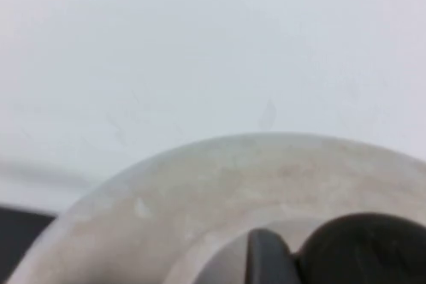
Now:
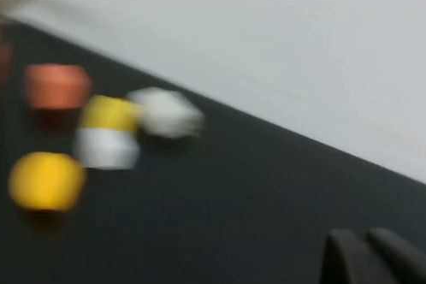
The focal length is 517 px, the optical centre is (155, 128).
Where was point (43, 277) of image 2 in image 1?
out of view
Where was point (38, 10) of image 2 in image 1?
[67, 184]
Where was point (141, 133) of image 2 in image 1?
out of view
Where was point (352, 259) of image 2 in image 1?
on the gripper
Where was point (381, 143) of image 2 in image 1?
out of view
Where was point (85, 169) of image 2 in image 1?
out of view
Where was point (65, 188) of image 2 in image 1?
out of view
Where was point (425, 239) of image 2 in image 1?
out of view
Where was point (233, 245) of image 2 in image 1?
out of view
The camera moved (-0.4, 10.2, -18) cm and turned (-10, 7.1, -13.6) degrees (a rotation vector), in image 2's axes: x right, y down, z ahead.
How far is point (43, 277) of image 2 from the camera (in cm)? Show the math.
Same point in image 1: out of view, so can't triangulate
Depth by eye ≈ 39.7 cm
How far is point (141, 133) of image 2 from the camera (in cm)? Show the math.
Same point in image 1: out of view, so can't triangulate
Depth by eye ≈ 59.4 cm
